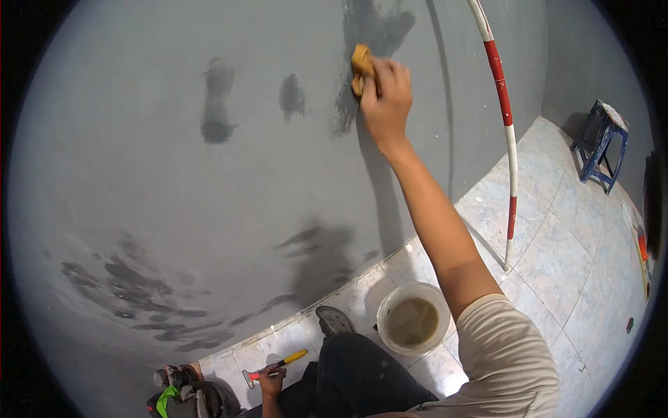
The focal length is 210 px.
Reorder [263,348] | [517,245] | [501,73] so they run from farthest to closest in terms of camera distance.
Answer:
[263,348]
[517,245]
[501,73]

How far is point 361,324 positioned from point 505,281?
1.846 ft

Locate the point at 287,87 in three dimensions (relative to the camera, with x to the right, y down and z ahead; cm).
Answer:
(-6.9, -17.6, 27.8)

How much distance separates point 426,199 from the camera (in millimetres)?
322

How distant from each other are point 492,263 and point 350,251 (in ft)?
1.827

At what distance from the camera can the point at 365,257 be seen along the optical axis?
2.369ft

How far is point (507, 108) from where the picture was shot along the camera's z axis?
0.277m

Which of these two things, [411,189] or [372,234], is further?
[372,234]

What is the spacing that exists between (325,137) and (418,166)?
0.549 feet

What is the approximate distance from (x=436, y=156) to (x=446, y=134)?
69mm

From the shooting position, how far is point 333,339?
0.517 meters

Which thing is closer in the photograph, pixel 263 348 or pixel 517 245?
pixel 517 245

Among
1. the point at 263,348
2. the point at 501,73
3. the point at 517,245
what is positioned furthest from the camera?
the point at 263,348

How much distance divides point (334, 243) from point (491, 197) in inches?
29.17

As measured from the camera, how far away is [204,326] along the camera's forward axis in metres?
0.566

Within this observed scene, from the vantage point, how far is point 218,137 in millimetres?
273

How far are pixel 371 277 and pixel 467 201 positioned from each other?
1.743 ft

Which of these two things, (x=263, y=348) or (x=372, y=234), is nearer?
(x=372, y=234)

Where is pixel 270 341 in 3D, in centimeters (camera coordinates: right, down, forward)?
(-26.4, 56.5, 73.1)

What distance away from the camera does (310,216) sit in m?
0.469

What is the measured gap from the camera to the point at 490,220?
28.26 inches

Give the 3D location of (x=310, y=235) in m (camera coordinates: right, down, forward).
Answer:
(-0.056, 0.071, 0.510)

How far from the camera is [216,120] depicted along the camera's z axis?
255 millimetres
